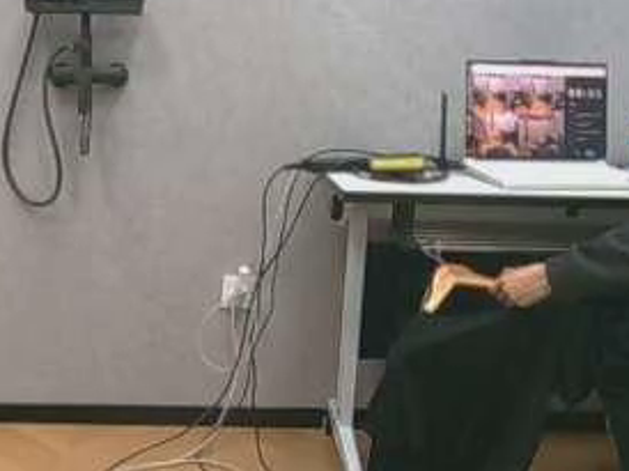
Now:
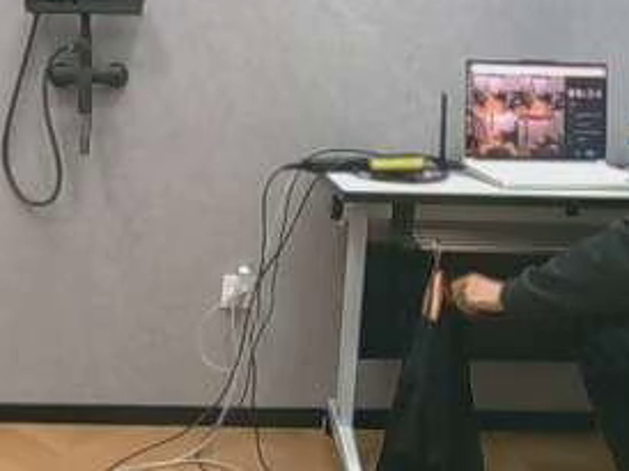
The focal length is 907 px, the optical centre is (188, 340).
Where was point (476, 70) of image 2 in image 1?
[476, 70]
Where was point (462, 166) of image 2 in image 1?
[462, 166]
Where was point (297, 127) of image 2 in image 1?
[297, 127]
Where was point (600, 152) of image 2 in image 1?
[600, 152]
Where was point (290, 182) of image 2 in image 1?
[290, 182]
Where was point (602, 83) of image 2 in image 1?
[602, 83]
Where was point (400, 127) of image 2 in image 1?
[400, 127]
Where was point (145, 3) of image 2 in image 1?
[145, 3]
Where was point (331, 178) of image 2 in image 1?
[331, 178]
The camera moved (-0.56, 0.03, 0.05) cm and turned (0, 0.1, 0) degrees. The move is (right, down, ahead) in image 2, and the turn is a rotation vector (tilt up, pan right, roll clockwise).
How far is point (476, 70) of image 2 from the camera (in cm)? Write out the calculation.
Match in image 1: (476, 70)
Lens distortion: small
Without the rotation = (476, 70) rotated by (0, -0.1, 0) degrees = (474, 70)
Shift in x = 474 - 476 = -2 px, too small to triangulate
Depth by eye ≈ 207.1 cm
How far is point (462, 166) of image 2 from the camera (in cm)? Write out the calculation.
Match in image 1: (462, 166)
Lens distortion: small
Without the rotation = (462, 166) rotated by (0, -0.1, 0) degrees = (460, 166)
Shift in x = 460 - 462 = -2 px, too small to triangulate
Depth by eye ≈ 211.0 cm
